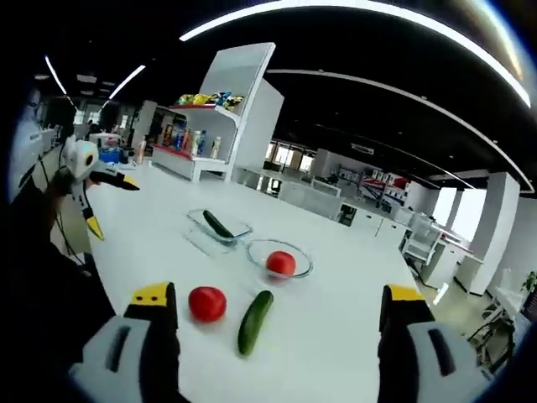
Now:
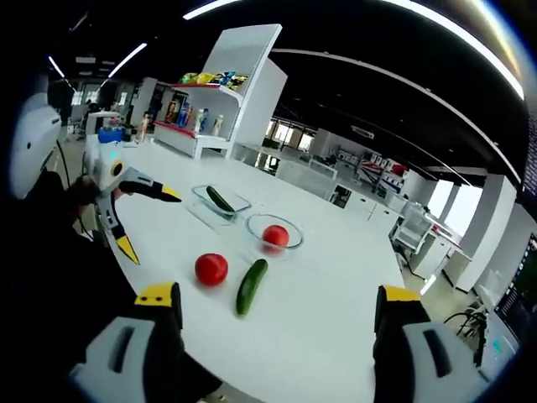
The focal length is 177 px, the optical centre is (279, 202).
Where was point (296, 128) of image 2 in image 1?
[296, 149]
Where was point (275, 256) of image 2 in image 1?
[281, 285]
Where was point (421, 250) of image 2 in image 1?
[432, 260]
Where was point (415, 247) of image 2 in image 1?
[426, 258]
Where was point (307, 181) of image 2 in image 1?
[310, 202]
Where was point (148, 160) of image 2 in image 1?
[145, 183]
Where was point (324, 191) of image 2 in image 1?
[329, 211]
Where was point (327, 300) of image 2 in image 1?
[342, 330]
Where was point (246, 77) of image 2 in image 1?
[242, 97]
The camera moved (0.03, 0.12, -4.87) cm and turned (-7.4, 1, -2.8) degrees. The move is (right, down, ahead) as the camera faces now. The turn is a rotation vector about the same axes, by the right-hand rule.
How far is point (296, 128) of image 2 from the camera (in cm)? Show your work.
Match in image 1: (296, 149)
Lens distortion: too large to triangulate
Estimated depth ≈ 596.3 cm
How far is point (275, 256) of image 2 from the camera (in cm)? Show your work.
Match in image 1: (281, 285)
Lens distortion: too large to triangulate
Estimated depth ≈ 47.1 cm
